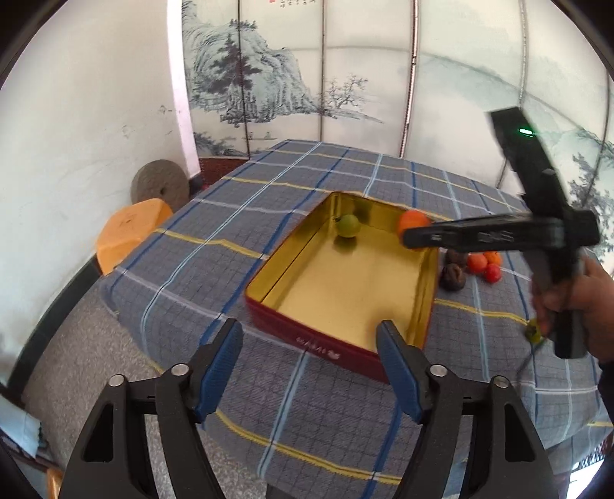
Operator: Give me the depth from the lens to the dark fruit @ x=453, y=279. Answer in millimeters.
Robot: 269 millimeters
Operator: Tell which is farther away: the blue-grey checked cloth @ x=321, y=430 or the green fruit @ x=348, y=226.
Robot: the green fruit
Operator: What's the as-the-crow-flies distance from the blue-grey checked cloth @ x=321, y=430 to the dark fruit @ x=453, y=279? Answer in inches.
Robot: 9.5 inches
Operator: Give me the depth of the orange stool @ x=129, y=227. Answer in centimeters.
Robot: 66.5 centimeters
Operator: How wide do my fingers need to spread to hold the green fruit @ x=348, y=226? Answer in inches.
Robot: 1.4 inches
